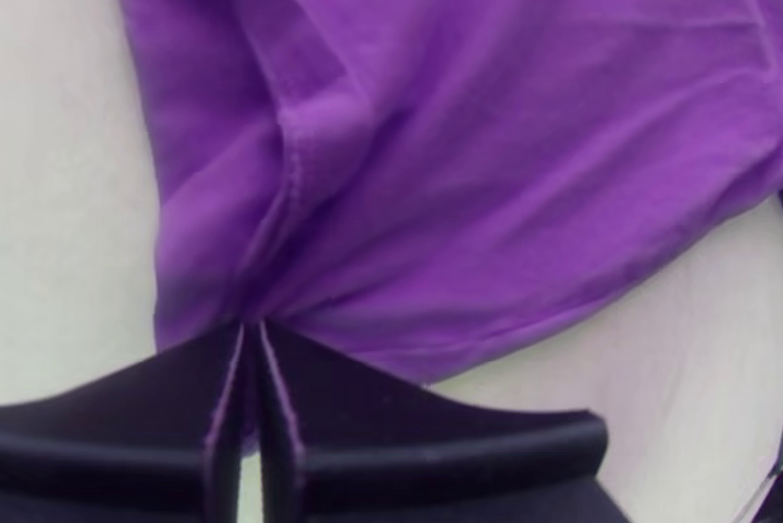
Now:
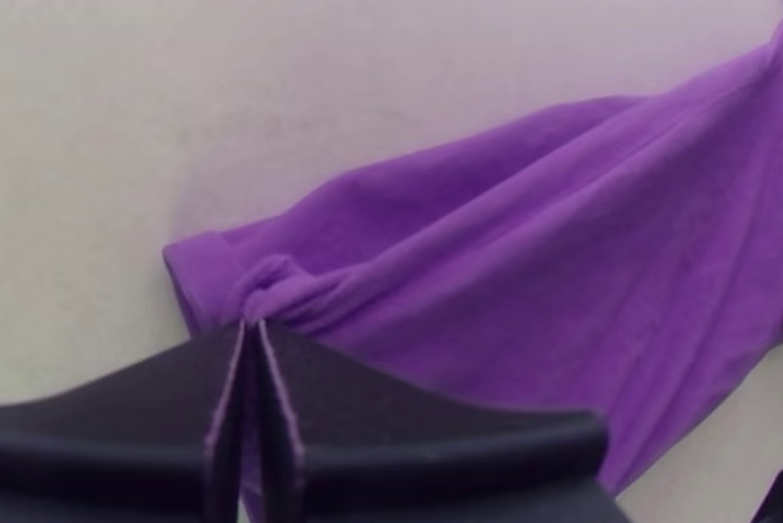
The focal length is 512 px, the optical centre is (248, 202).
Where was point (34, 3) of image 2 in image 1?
out of view
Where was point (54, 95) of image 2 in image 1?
out of view
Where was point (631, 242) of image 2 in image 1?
out of view
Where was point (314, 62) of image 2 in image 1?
out of view
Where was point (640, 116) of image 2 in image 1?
out of view
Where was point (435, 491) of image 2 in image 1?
on the gripper
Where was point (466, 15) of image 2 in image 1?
out of view
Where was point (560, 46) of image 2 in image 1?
out of view
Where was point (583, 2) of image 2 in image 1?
out of view
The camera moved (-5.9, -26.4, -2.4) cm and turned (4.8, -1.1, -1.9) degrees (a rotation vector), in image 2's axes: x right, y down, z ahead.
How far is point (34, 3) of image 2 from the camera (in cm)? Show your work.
Match in image 1: out of view, so can't triangulate
Estimated depth ~ 16.4 cm
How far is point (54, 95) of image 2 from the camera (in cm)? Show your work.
Match in image 1: out of view, so can't triangulate
Estimated depth ~ 16.2 cm
